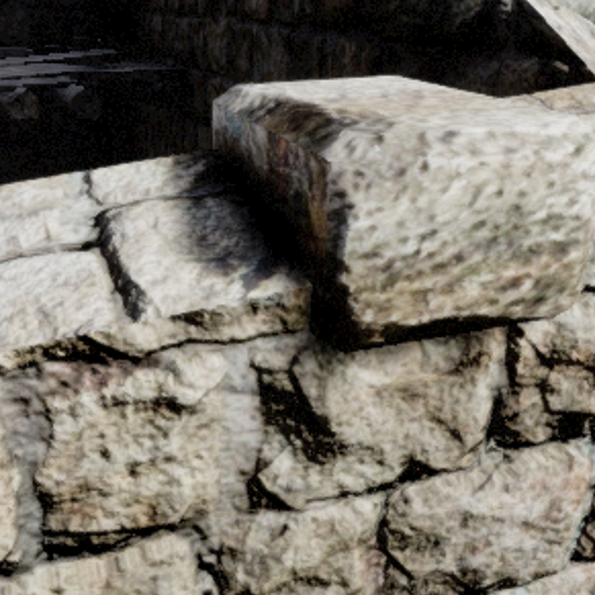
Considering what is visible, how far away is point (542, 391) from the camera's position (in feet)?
5.86

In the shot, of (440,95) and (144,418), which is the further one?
(440,95)

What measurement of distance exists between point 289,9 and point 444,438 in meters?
3.34

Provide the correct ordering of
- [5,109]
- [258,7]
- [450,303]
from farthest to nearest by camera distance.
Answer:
1. [5,109]
2. [258,7]
3. [450,303]

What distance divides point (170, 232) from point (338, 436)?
24.1 inches

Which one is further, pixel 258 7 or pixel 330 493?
pixel 258 7

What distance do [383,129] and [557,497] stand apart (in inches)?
49.4

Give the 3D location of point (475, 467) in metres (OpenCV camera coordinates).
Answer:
(0.44, 0.43, 1.81)

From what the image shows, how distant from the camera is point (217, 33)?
5398mm

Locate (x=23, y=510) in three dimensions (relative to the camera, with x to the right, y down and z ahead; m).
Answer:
(-0.57, 0.43, 1.31)

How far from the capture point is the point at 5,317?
1218 millimetres

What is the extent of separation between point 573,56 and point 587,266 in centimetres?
104

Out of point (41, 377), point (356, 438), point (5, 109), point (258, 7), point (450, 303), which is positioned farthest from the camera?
point (5, 109)

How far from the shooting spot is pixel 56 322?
1222mm

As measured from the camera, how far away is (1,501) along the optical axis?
1284 millimetres

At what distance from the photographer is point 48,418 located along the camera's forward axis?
1.25 meters

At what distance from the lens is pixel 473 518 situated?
1.89m

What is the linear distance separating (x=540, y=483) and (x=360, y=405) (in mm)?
689

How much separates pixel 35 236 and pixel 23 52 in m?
7.24

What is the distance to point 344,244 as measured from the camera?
50.6 inches

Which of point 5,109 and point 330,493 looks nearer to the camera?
point 330,493

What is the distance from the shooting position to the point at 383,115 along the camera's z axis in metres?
1.42

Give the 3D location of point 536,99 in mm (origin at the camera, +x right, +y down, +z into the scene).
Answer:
(730, -630, 2119)
